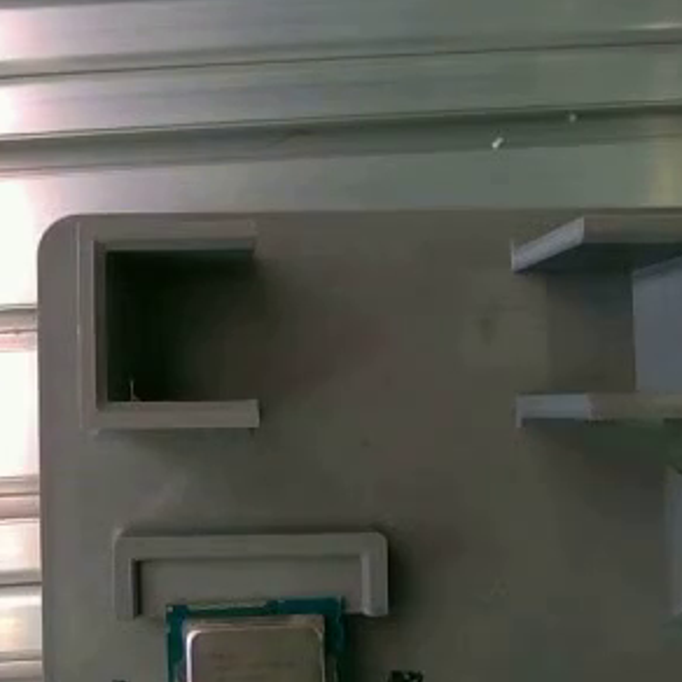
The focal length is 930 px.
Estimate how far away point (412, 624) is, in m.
0.21
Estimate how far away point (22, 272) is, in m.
0.21
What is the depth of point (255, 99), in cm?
21.7
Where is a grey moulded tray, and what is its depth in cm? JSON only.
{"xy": [664, 293], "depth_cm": 19.6}
